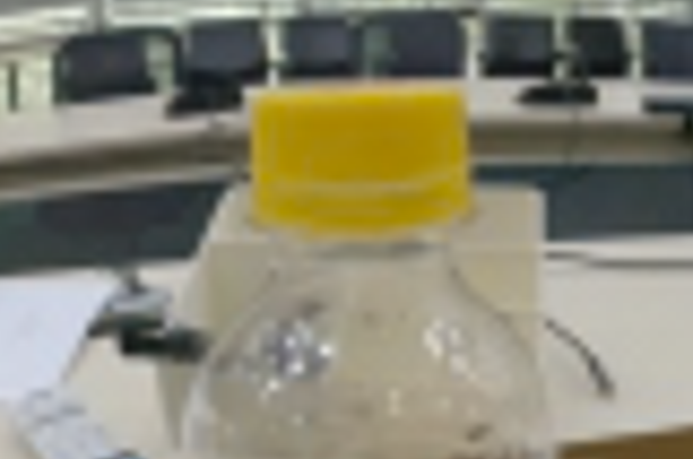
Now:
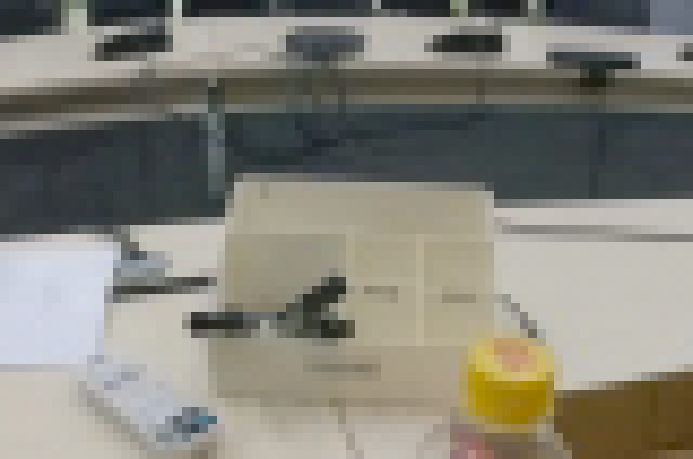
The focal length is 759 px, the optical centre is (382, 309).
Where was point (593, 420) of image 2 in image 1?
out of view
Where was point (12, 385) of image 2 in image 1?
out of view
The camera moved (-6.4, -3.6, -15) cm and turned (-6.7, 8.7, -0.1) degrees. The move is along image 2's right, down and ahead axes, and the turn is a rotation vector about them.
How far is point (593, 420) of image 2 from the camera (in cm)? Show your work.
Same point in image 1: out of view, so can't triangulate
Depth by eye ≈ 49.2 cm
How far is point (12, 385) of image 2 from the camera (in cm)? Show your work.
Same point in image 1: out of view, so can't triangulate
Depth by eye ≈ 57.1 cm
